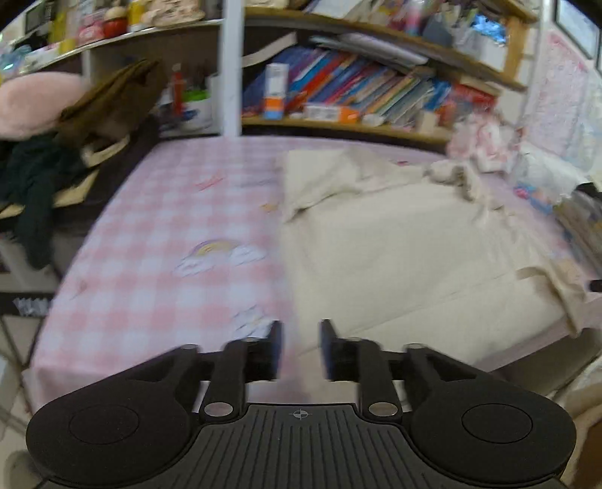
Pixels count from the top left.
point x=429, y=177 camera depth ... 50.1 centimeters
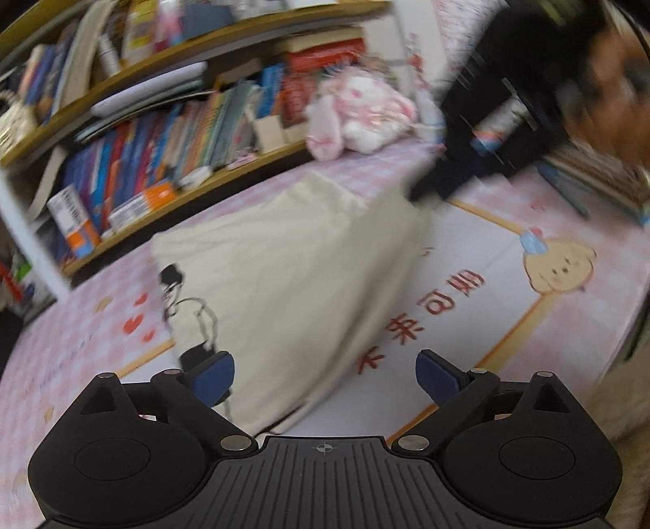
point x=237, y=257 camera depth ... 34.6 centimeters
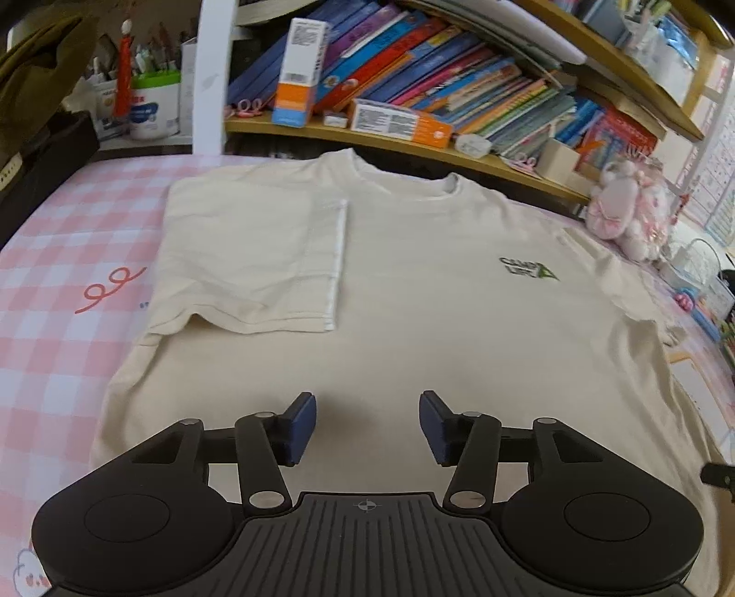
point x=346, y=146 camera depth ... 43.2 centimeters
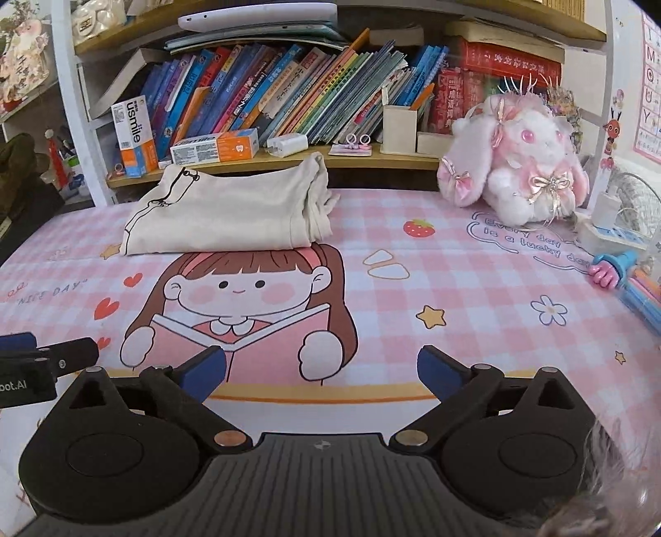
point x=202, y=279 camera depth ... 29.3 centimeters
